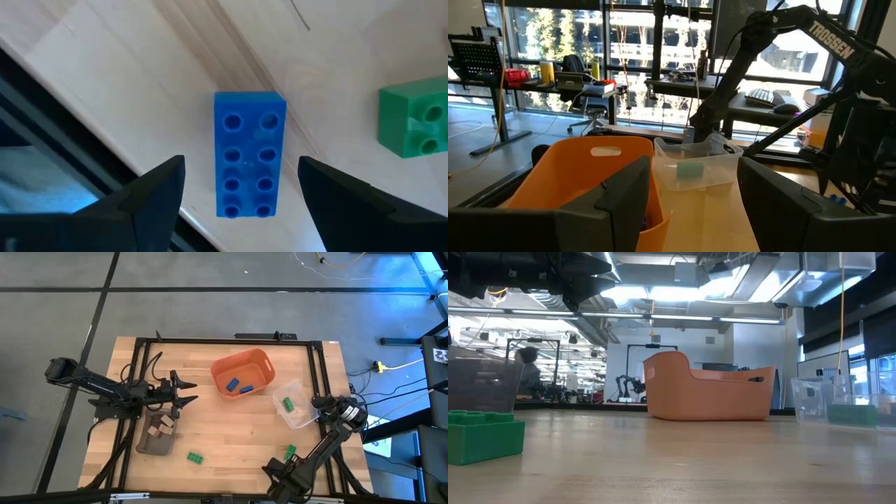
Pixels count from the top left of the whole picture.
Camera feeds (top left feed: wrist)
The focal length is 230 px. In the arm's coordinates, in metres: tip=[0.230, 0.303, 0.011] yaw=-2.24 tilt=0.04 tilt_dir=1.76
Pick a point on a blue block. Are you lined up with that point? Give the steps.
Blue block: pixel (248, 155)
Spot straight below the gripper: (245, 162)
Error right in the image: about 0.001 m
Error up in the image: about 0.007 m
Image right, in the arm's axes = (cos(yaw), sin(yaw)) = (cos(-2.24), sin(-2.24)) = (-0.620, -0.784)
Image up, in the arm's axes = (-sin(yaw), cos(yaw)) = (0.784, -0.620)
Move = error right * image right + error up * image up = 0.001 * (-0.620, -0.784) + 0.007 * (0.784, -0.620) = (0.005, -0.005) m
New position = tip + move = (0.230, 0.303) + (0.005, -0.005) = (0.235, 0.298) m
Length of the move = sqrt(0.005^2 + (-0.005)^2) = 0.007 m
Lined up (within 0.02 m)? 0.007 < 0.02, so yes
